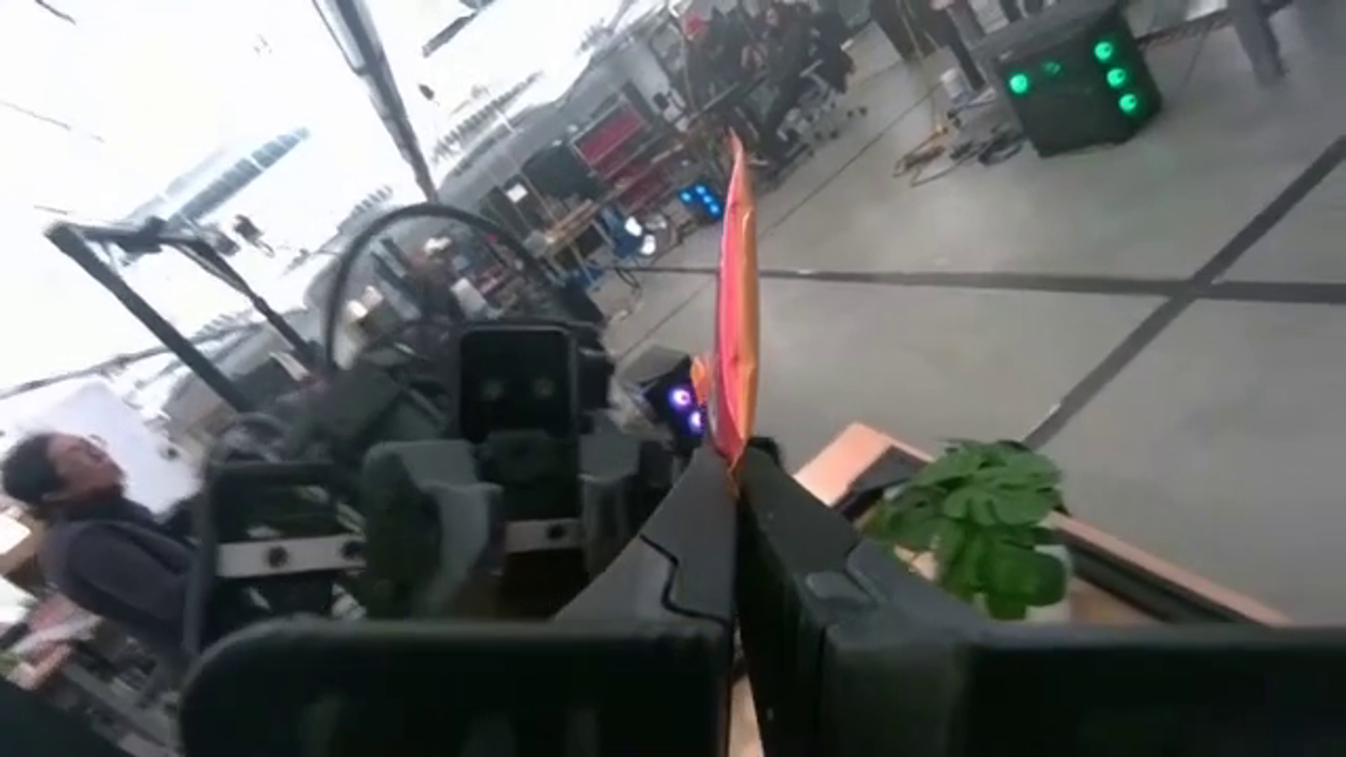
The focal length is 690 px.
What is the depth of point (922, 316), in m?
2.715
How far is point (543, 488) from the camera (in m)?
0.224
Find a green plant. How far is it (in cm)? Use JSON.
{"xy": [979, 516], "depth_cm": 37.2}
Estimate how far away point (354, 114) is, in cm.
413.2
